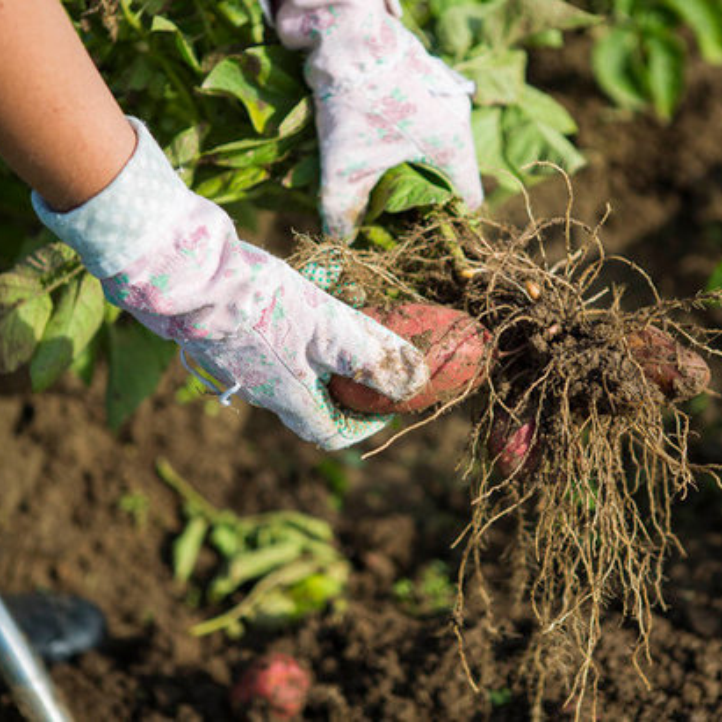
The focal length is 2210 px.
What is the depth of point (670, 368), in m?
1.101
